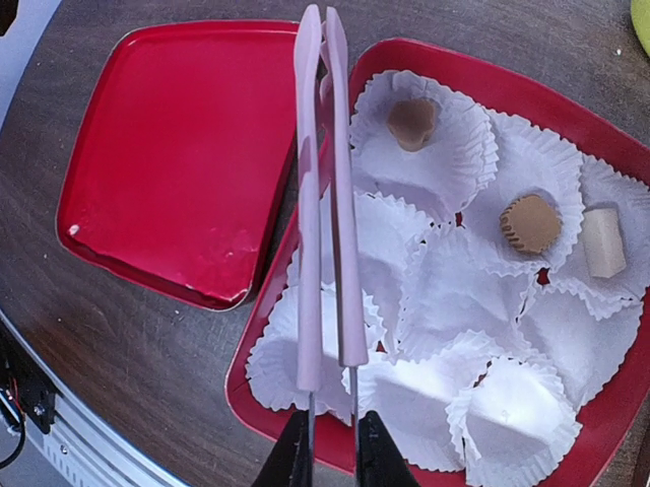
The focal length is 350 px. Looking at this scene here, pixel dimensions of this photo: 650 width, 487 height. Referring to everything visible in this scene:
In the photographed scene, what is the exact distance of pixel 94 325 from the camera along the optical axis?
223 millimetres

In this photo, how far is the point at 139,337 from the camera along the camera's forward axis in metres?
0.213

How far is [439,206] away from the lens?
0.508 ft

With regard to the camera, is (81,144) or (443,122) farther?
(81,144)

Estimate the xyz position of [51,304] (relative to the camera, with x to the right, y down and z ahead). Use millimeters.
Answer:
(-252, 57, 236)

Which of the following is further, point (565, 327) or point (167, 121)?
point (167, 121)

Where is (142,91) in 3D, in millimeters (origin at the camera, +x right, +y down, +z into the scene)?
(-143, -114, 220)

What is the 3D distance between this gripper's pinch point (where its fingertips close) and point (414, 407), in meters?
0.070

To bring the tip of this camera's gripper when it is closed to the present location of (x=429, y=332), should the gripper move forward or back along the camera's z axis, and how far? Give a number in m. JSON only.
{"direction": "forward", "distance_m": 0.056}

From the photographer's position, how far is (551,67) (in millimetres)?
166

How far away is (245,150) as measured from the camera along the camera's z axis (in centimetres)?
19.9

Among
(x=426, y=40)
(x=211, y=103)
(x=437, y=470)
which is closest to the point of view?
(x=437, y=470)

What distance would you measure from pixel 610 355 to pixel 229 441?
23.4 centimetres

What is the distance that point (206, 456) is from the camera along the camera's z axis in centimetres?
20.0

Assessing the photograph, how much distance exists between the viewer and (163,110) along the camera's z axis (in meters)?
0.214

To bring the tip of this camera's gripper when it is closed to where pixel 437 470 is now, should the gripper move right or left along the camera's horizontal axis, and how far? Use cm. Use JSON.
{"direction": "right", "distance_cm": 5.0}

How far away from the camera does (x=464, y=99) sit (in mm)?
152

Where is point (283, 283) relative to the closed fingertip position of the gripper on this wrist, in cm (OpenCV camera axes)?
(-2.4, -3.4, 7.4)

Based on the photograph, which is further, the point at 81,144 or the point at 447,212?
the point at 81,144

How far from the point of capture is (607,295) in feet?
0.430

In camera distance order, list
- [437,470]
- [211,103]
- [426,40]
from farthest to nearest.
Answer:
[211,103], [426,40], [437,470]

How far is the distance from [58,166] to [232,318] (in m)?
0.224

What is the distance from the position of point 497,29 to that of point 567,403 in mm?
220

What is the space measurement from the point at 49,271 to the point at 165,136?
0.173m

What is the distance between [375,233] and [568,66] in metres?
0.170

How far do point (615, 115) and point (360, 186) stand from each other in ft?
0.579

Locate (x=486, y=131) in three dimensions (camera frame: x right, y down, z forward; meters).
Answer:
(0.075, -0.052, 0.147)
